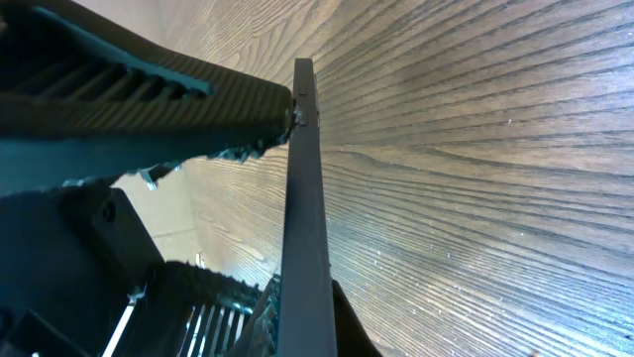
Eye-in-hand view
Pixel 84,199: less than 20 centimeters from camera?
yes
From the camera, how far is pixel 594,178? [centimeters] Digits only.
13.3
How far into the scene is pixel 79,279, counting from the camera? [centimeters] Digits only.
11.3
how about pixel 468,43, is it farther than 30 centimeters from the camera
no
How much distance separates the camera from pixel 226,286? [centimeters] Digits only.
14.7
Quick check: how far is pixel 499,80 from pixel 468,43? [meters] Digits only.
0.027
